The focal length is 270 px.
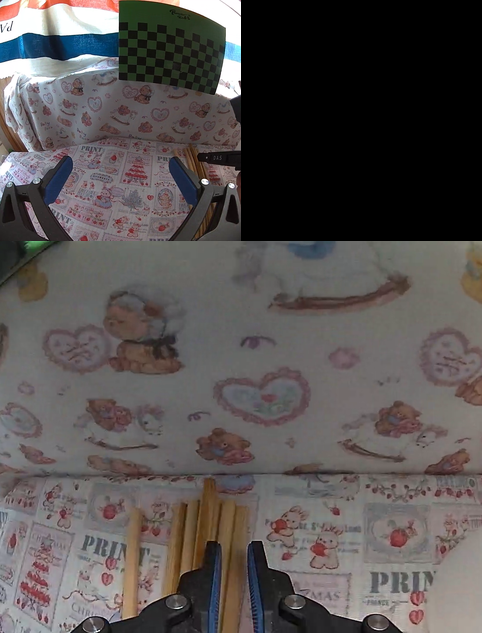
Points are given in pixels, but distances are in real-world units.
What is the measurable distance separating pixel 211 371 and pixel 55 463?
0.421 feet

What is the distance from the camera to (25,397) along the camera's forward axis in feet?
0.278

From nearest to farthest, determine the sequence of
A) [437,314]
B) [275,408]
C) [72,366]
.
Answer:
[437,314]
[72,366]
[275,408]

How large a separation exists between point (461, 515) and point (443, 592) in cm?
4.5

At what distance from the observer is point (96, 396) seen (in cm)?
9.0

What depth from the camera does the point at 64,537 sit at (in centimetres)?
14.3

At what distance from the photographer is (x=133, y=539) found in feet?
0.433

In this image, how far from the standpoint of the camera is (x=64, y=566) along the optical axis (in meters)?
0.131

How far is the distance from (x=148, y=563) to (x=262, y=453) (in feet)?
0.276

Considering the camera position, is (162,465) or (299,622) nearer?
(299,622)

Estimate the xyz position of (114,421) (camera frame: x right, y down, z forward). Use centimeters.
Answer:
(-5.3, -0.8, 10.5)

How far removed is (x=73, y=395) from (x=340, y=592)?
0.142 metres

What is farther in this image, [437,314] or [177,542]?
[177,542]

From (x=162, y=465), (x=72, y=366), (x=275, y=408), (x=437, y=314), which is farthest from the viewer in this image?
(x=162, y=465)

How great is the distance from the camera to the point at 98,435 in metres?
0.114

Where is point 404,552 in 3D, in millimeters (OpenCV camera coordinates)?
(83, 54, 108)

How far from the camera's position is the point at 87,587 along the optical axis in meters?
0.122

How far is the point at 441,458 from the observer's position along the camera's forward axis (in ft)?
0.370

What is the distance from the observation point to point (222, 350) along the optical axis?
0.074 meters

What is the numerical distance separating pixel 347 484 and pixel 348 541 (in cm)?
3.1

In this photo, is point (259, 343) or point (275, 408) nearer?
point (259, 343)

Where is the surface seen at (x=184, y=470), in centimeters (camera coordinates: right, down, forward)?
(-3.1, 1.8, 14.5)

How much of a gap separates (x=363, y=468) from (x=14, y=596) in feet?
0.822
